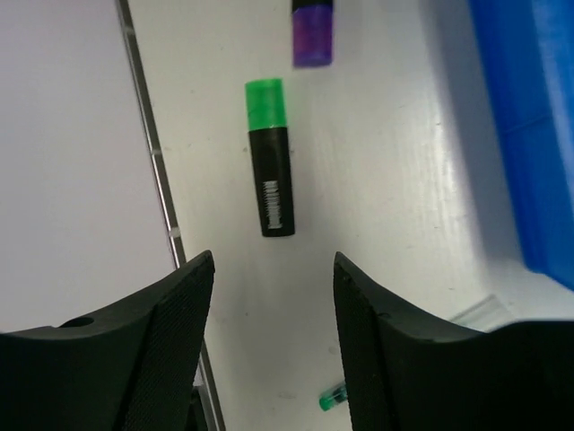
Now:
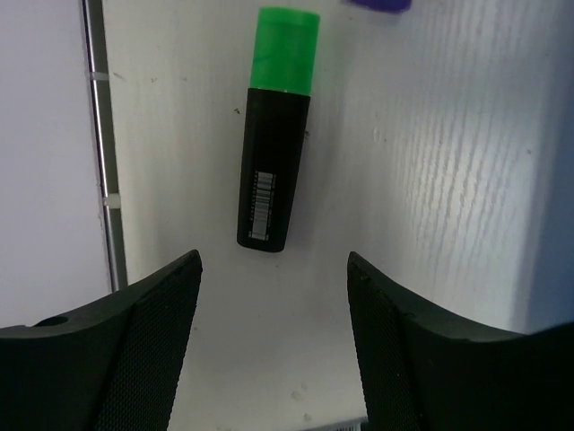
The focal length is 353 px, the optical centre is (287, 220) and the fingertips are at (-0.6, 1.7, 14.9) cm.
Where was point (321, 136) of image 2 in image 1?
[301, 151]
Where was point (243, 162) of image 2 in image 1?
[255, 180]
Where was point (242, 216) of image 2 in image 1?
[261, 216]
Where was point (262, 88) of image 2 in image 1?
[256, 129]
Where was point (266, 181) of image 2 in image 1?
[271, 187]
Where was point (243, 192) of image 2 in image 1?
[258, 199]
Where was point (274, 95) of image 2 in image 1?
[264, 131]
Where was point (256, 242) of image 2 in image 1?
[274, 231]
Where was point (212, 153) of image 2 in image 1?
[234, 181]
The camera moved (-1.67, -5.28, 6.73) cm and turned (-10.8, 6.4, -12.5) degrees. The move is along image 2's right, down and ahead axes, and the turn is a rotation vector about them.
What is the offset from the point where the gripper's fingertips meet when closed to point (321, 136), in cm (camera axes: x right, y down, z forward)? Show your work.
In image 1: (301, 151)
Lens distortion: small
Without the rotation = (301, 151) rotated by (10.8, -6.4, 12.5) degrees = (284, 80)
Shift in y = 80 − 136 = -56 px
Pixels from centre = 80 − 220 = -140 px
Depth = (focal length × move down − pixels from centre × move ahead) / shift = (353 × (-5.28) − (-140) × 6.73) / (-56) = (-1863.84 − (-942.2)) / (-56) = -921.64 / (-56) = 16.5 cm
Right of the camera = (x − centre x) × depth / focal length = (321 − 287) × 16.5 / 353 = 1.6 cm
Down from the camera = (y − centre y) × depth / focal length = (136 − 220) × 16.5 / 353 = -3.9 cm
Offset = (right, down, depth) − fingertips = (1.6, -3.9, 16.5) − (-0.6, 1.7, 14.9) = (2.2, -5.6, 1.6) cm
Between the fingers? no
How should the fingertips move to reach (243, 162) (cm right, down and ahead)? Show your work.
In image 1: (255, 180)
Lens distortion: small
Without the rotation = (255, 180) rotated by (10.8, -6.4, 12.5) degrees = (230, 99)
Shift in y = 99 − 162 = -63 px
Pixels from centre = 99 − 220 = -121 px
Depth = (focal length × move down − pixels from centre × move ahead) / shift = (353 × (-5.28) − (-121) × 6.73) / (-63) = (-1863.84 − (-814.33)) / (-63) = -1049.51 / (-63) = 16.7 cm
Right of the camera = (x − centre x) × depth / focal length = (243 − 287) × 16.7 / 353 = -2.1 cm
Down from the camera = (y − centre y) × depth / focal length = (162 − 220) × 16.7 / 353 = -2.7 cm
Offset = (right, down, depth) − fingertips = (-2.1, -2.7, 16.7) − (-0.6, 1.7, 14.9) = (-1.5, -4.4, 1.8) cm
Between the fingers? no
